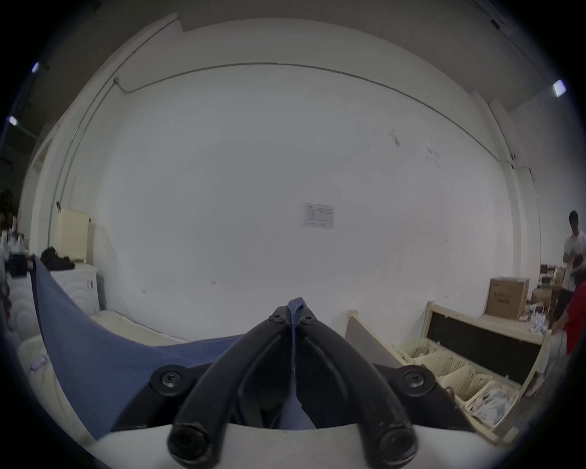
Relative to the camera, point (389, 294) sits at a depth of 46 inches.
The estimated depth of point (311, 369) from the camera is 3 inches.
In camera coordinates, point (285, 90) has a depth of 49 inches.
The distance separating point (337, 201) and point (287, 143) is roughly 22 inches.
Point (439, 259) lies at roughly 48 inches from the camera.
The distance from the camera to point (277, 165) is 46 inches.
